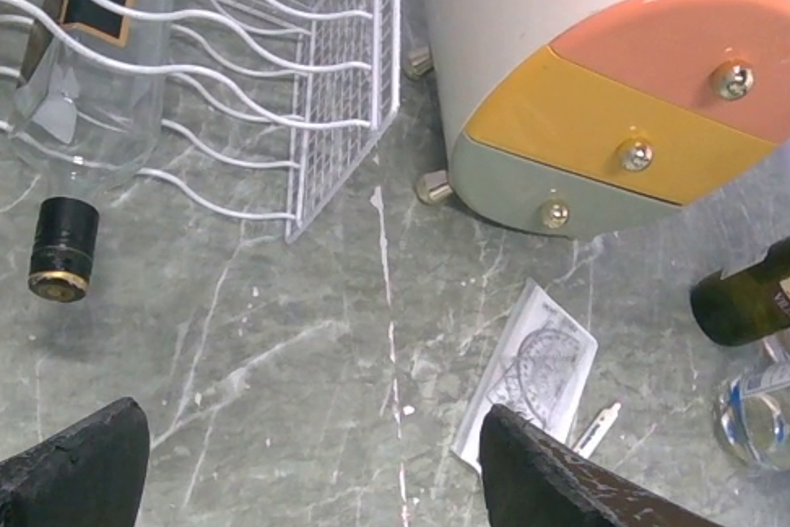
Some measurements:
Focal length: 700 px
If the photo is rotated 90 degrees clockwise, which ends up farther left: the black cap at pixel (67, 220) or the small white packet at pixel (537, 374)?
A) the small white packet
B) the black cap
A) the small white packet
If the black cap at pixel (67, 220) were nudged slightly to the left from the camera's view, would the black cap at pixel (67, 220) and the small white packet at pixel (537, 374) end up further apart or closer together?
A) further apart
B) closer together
A) further apart
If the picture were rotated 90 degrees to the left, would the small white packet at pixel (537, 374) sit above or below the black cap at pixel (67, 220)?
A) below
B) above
B) above
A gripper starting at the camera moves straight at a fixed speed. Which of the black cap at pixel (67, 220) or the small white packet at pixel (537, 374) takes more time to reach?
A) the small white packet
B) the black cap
A) the small white packet
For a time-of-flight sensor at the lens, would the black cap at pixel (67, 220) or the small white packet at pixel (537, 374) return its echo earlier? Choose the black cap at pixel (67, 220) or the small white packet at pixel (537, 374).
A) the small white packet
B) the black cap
B) the black cap
